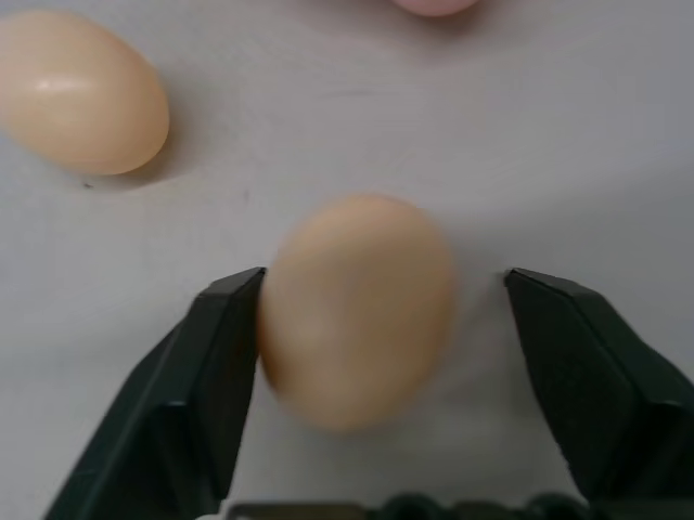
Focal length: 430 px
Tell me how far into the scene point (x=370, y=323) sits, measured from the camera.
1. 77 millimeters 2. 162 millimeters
1.
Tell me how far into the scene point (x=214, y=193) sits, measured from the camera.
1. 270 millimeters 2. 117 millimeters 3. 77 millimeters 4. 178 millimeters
2.
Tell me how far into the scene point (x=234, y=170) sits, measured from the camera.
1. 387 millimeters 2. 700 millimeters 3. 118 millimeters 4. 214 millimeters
3.
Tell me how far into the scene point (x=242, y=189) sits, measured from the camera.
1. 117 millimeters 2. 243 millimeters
1.
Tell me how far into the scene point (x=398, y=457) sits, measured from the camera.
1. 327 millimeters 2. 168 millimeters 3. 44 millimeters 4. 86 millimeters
4.
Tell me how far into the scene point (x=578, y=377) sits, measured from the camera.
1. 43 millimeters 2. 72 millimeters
2.
